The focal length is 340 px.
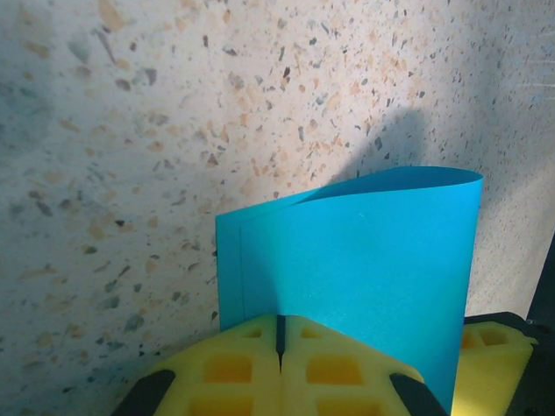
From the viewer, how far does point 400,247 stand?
0.102m

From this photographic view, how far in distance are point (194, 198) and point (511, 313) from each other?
0.164 m

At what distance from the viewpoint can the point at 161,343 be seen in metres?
0.071

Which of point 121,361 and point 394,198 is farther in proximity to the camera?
point 394,198

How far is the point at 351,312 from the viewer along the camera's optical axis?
101 mm

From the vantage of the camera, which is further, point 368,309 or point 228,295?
point 368,309

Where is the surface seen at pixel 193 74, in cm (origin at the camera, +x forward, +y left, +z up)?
(6.0, 1.5, 2.4)

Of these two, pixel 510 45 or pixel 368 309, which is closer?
pixel 368 309

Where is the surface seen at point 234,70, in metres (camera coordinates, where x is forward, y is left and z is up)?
(0.065, 0.008, 0.026)

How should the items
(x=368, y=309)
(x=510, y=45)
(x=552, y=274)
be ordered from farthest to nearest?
(x=552, y=274) > (x=510, y=45) > (x=368, y=309)

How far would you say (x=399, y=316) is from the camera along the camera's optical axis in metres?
0.109

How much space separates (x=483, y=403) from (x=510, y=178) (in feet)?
0.497

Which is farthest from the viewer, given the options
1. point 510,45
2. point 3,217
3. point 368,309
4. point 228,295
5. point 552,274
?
point 552,274

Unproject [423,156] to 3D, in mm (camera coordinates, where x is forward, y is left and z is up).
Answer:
(131, -56, 20)

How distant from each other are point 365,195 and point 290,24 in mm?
47

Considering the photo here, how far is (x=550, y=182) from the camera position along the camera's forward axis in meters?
0.339

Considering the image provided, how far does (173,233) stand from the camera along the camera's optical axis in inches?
2.60

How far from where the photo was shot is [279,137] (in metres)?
0.078

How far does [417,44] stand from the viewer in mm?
107

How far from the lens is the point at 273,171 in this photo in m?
0.080

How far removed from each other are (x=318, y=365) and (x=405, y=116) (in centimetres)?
8.4

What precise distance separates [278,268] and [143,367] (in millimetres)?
37

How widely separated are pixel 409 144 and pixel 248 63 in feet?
0.244
